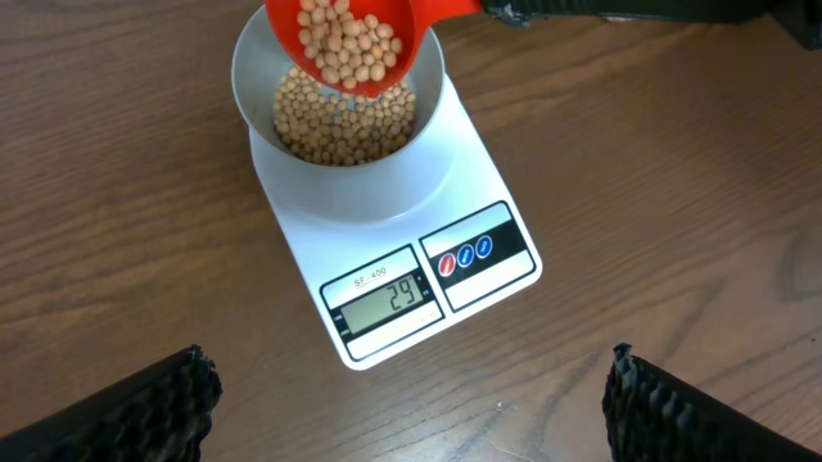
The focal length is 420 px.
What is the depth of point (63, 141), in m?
0.300
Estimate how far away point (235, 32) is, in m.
0.327
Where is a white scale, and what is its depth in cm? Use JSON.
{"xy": [406, 271], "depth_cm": 28.1}
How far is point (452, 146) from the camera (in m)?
0.285
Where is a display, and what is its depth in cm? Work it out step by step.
Location: (394, 297)
Edges: (347, 321), (418, 286)
Span in pixels = sqrt((418 - 347)^2 + (321 - 286)^2) = 79 px
Real span: about 5.2 cm
Depth = focal length * real span / span in pixels = 420 * 5.2 / 79 = 27.6 cm
